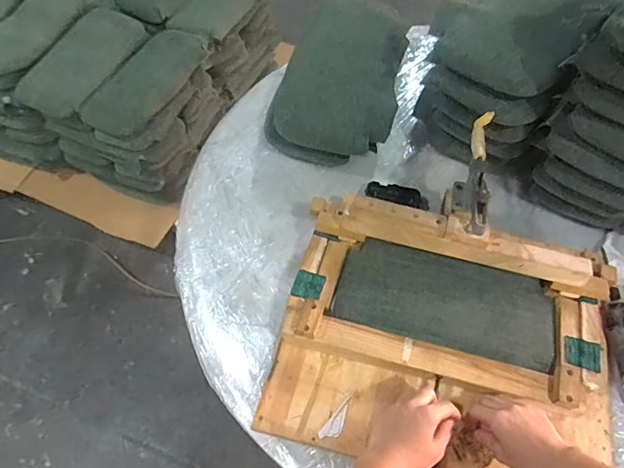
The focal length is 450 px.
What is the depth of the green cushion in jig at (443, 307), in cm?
74.4
